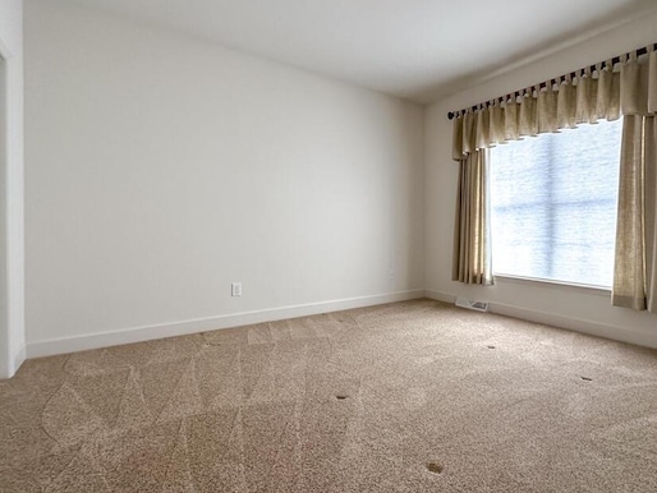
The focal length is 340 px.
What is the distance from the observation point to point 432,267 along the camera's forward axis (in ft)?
15.1

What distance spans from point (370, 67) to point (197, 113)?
184cm

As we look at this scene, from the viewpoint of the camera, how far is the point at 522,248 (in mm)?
3603

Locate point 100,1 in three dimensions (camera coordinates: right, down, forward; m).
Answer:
(-1.73, -1.87, 2.65)

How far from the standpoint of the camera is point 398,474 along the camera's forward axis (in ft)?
4.36

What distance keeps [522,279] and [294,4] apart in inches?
131

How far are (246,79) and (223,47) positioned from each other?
329 millimetres

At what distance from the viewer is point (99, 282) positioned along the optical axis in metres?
2.81

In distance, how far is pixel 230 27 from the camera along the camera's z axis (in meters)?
2.94

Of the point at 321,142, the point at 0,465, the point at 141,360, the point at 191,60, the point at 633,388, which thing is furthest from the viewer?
the point at 321,142

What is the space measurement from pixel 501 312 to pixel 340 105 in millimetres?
2990

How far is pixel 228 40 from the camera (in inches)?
124

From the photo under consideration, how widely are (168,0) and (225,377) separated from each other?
2782 millimetres

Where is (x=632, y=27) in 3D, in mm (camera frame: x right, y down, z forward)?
(2505, -1806, 2658)

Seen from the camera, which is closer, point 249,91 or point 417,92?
point 249,91

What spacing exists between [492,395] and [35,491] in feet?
6.89

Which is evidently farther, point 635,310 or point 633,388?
point 635,310

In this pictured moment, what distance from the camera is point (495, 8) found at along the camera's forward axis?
2.57m

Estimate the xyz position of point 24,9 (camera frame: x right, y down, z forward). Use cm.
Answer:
(-217, -171, 254)

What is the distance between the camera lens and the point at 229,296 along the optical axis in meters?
3.37

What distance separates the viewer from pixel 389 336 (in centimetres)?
305

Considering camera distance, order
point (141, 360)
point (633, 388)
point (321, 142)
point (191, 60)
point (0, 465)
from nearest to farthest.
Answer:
point (0, 465)
point (633, 388)
point (141, 360)
point (191, 60)
point (321, 142)

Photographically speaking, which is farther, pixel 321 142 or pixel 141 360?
pixel 321 142
